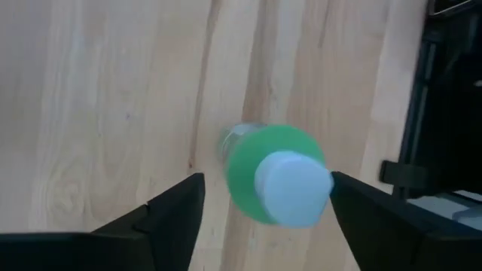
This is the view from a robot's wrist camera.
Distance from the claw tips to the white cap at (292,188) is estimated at 2.2 centimeters.
